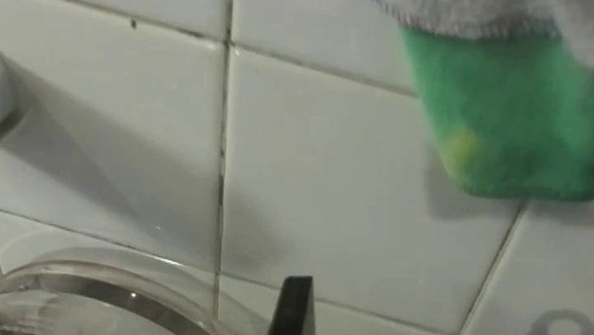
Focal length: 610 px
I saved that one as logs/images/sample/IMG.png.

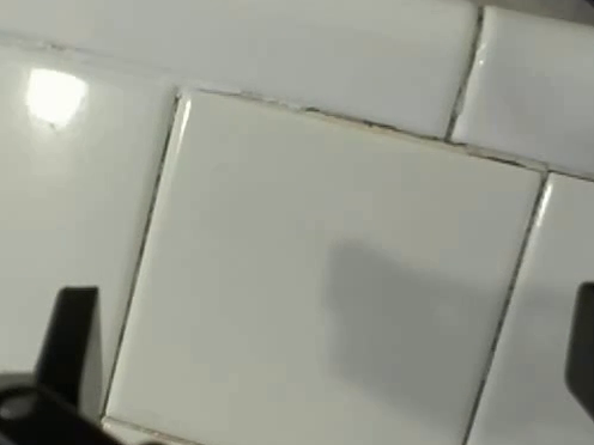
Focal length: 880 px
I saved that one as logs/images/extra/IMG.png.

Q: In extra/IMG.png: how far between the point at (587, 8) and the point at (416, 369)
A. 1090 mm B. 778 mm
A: A
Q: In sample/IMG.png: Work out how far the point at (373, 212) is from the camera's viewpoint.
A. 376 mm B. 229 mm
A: B
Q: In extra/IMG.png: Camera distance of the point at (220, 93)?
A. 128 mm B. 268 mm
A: B
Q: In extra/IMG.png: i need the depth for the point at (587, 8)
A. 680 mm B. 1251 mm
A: B
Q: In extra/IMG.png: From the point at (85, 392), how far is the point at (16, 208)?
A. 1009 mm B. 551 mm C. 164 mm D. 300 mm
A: C
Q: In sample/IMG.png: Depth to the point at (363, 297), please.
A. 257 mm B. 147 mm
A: A
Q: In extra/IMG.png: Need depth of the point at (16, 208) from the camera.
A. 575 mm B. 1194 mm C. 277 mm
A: C
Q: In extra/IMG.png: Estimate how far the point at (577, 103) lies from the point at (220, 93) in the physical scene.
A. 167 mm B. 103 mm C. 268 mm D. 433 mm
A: B
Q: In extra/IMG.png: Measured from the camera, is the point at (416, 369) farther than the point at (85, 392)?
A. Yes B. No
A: A
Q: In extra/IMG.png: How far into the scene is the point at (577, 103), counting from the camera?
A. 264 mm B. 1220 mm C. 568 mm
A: A
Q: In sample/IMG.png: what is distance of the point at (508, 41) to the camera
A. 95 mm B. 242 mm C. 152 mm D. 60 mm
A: C
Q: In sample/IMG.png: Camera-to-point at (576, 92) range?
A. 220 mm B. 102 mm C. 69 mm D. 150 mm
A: D
